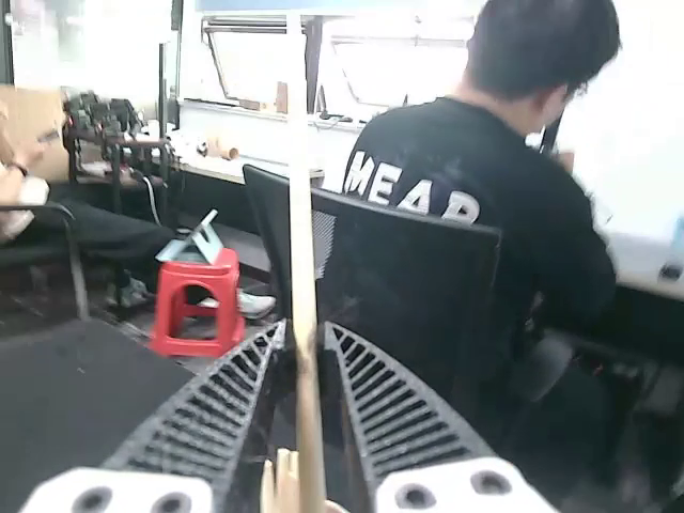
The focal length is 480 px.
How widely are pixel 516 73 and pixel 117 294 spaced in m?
1.61

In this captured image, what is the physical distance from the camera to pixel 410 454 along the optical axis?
0.09 meters

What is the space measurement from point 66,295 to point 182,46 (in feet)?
4.19

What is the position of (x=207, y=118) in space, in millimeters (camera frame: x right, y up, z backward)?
(-603, 624, -2294)

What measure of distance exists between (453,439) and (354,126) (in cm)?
205.5

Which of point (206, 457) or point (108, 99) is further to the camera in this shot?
point (108, 99)

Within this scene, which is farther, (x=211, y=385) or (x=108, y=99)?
(x=108, y=99)

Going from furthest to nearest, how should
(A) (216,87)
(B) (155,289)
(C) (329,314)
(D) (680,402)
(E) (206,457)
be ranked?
(A) (216,87), (B) (155,289), (D) (680,402), (C) (329,314), (E) (206,457)

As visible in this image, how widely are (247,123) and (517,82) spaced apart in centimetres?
170.7

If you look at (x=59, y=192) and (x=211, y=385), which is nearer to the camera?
(x=211, y=385)

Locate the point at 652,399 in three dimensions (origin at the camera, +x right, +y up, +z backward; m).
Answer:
(0.942, -0.443, -1.442)

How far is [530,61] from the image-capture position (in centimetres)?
66.7

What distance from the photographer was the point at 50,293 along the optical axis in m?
1.80

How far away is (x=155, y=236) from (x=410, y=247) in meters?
1.27

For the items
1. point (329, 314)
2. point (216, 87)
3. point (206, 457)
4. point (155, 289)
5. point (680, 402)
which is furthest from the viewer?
point (216, 87)

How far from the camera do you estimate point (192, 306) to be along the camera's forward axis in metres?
1.67

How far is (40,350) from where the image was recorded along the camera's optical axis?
563 mm

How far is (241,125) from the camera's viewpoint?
223.5cm

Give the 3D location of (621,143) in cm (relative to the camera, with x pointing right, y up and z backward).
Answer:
(92.8, 34.6, -158.0)

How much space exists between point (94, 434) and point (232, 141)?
5.979 feet

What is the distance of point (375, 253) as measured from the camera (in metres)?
0.70

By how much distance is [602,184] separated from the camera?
162.5 cm

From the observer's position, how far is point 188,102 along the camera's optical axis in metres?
2.31
